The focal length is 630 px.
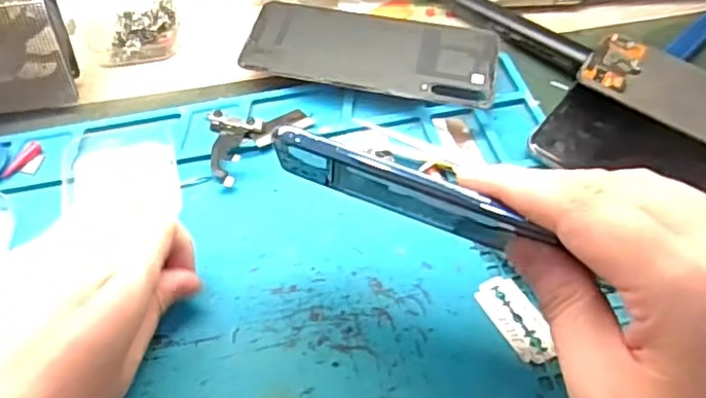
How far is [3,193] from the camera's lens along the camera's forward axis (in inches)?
12.79

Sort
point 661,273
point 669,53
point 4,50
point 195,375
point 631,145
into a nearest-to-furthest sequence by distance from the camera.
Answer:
1. point 661,273
2. point 195,375
3. point 4,50
4. point 631,145
5. point 669,53

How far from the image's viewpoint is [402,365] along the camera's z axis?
12.09 inches

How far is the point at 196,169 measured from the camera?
34.9cm

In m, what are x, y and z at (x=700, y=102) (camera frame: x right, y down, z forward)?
(0.190, -0.057, 0.387)

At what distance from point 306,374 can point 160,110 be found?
18.4 cm

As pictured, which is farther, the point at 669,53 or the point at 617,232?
the point at 669,53

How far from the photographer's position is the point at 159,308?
0.282m

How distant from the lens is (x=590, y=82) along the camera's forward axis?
1.247ft

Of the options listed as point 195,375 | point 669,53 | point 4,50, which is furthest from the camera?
point 669,53

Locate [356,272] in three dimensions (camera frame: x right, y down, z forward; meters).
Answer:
(-0.001, 0.036, 0.330)

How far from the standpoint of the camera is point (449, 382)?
1.002ft

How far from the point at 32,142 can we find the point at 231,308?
0.524 feet

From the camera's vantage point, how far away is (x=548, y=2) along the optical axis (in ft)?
1.436

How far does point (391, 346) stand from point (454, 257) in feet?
0.193

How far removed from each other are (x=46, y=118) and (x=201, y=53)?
4.31 inches

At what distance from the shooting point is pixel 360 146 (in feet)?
1.221

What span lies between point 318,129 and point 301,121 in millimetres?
12

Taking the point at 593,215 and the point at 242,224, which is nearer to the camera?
the point at 593,215

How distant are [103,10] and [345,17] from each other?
0.175m

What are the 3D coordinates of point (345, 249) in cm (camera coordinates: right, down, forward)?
(-0.6, 2.5, 33.5)

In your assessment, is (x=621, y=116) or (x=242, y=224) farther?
(x=621, y=116)

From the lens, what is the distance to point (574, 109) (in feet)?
1.237
